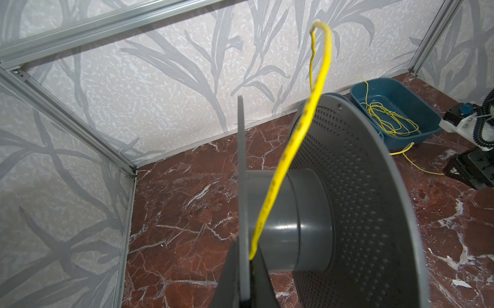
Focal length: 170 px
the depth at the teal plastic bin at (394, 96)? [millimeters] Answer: roughly 595 mm
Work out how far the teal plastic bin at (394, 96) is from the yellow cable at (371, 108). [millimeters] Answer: roughly 101 mm
